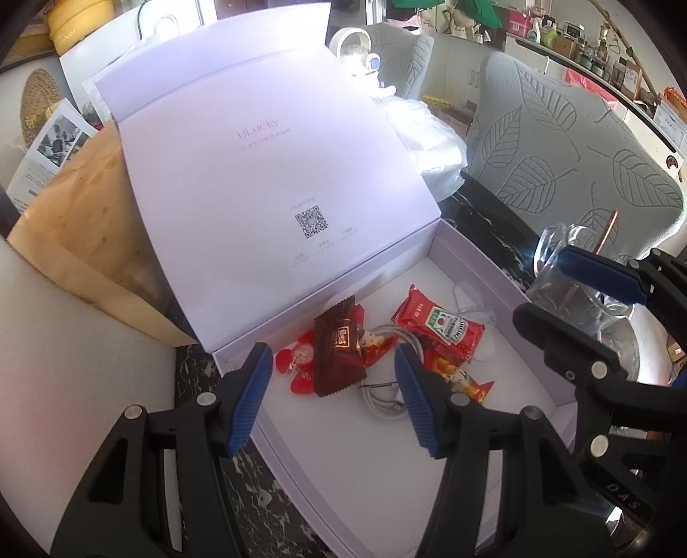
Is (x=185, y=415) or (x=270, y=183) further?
(x=270, y=183)

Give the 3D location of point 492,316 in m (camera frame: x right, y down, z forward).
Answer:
(0.140, 0.036, 0.202)

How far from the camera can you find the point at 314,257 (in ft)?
0.618

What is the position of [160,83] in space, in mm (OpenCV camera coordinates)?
(-152, -168, 145)

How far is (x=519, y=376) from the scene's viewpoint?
187mm

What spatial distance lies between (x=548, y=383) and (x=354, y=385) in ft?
0.613

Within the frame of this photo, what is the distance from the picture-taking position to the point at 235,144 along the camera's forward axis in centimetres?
17.5

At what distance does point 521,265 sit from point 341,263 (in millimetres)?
224

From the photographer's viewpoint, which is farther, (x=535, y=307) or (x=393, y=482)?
(x=393, y=482)

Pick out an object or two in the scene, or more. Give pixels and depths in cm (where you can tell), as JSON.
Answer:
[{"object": "white box", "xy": [478, 257], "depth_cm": 20.3}, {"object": "clear glass jug", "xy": [558, 295]}, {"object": "coiled white cable", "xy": [382, 404]}, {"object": "brown chocolate packet", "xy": [337, 352], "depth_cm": 16.8}, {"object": "red Heinz ketchup sachet", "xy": [442, 329], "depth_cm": 19.3}, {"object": "brown paper bag", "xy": [82, 223]}]

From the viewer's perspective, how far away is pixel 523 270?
0.822 feet

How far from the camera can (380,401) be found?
190 millimetres

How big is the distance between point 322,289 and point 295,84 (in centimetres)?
18.5

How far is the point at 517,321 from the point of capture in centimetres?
9.4

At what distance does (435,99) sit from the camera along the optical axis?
1758mm

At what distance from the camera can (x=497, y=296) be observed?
0.200 meters

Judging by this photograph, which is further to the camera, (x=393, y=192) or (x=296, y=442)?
(x=393, y=192)

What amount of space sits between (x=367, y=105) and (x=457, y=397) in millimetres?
237
